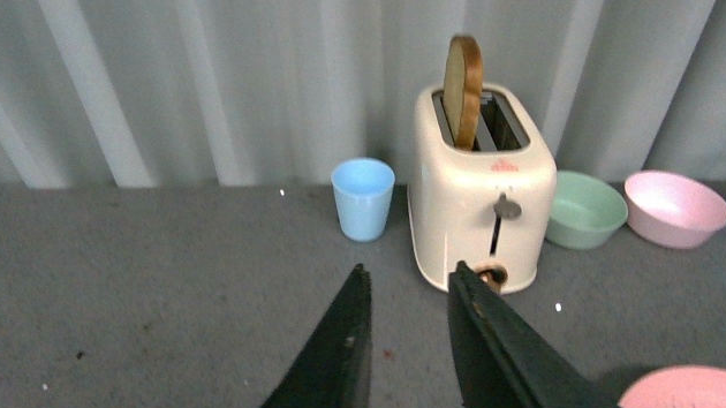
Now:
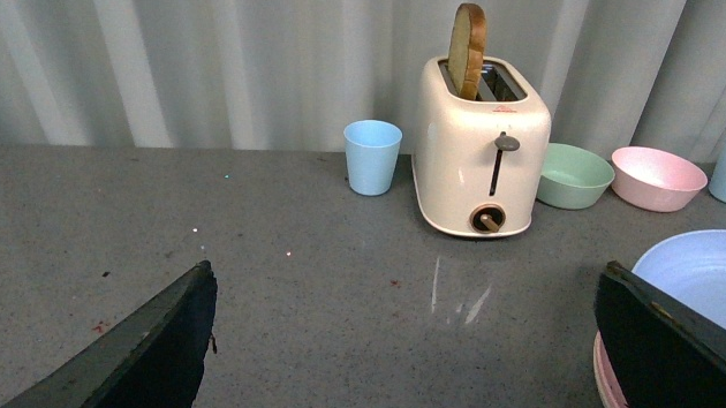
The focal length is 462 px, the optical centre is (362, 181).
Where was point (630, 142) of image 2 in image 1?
[646, 161]
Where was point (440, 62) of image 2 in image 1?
[435, 95]
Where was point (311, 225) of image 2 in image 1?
[300, 281]
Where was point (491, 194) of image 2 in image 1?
[491, 253]
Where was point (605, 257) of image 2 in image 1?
[617, 311]
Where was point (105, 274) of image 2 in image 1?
[79, 356]
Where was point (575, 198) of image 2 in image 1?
[585, 239]
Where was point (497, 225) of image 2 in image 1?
[498, 283]
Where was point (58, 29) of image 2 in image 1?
[20, 72]
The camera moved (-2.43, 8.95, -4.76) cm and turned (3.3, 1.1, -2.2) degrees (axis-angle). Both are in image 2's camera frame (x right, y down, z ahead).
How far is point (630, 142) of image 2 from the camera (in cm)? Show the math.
In image 1: (646, 161)
Lens distortion: small
With the camera's turn undone = (646, 161) rotated by (-3.3, -1.1, 2.2) degrees = (634, 198)
Parallax in y = 198 - 142 = 56 px
Pixels from centre = 198 - 181 = 17 px
Depth = (focal length * move down - pixels from centre * move ahead) / parallax = (462 * 8.95 - 17 * (-4.76)) / 56 = (4134.9 - (-80.92)) / 56 = 4215.82 / 56 = 75.3 cm
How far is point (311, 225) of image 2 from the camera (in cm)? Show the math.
In image 1: (300, 281)
Lens distortion: small
With the camera's turn undone = (300, 281) rotated by (-3.3, -1.1, 2.2) degrees = (286, 307)
Parallax in y = 307 - 225 = 82 px
Pixels from centre = 307 - 181 = 126 px
Depth = (focal length * move down - pixels from centre * move ahead) / parallax = (462 * 8.95 - 126 * (-4.76)) / 82 = (4134.9 - (-599.76)) / 82 = 4734.66 / 82 = 57.7 cm
